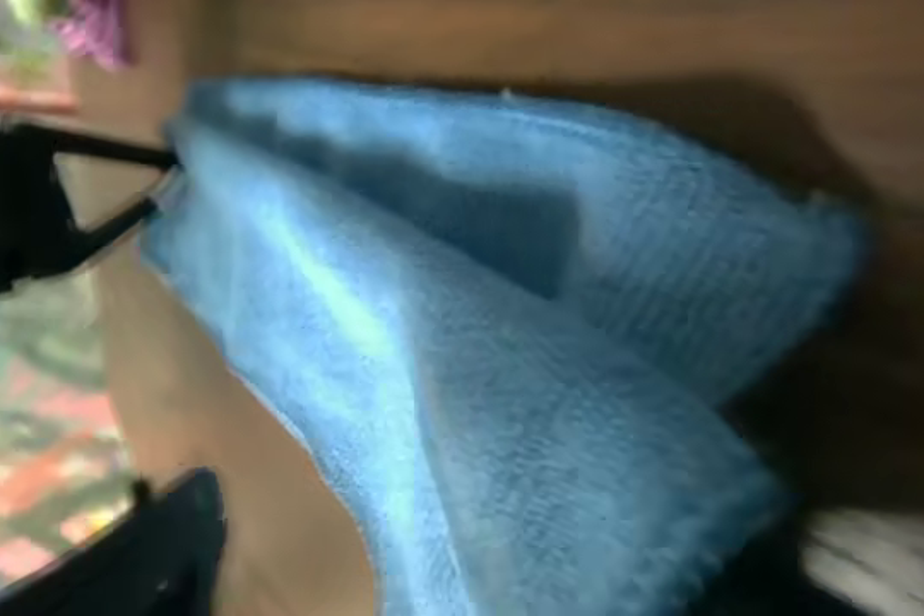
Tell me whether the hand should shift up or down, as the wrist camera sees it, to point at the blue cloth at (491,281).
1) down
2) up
2

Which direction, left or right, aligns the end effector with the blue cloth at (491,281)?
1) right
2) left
1

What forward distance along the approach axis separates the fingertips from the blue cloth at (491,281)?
1.3 cm

